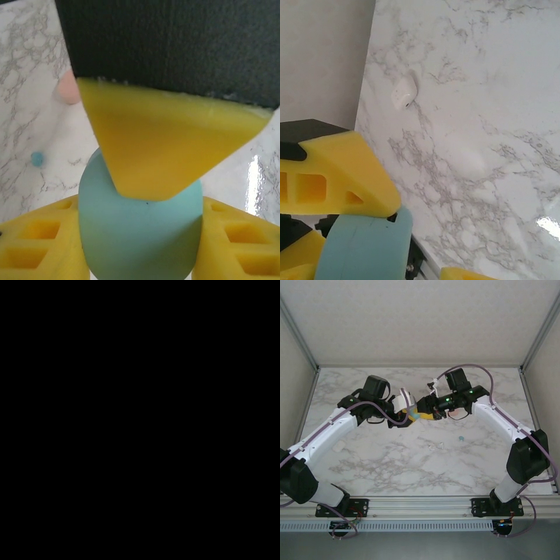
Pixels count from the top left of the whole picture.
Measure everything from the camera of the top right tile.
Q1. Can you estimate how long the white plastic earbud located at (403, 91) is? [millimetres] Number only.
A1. 53

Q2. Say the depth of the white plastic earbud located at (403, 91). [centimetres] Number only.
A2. 45.2

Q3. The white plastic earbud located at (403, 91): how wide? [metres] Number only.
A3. 0.037

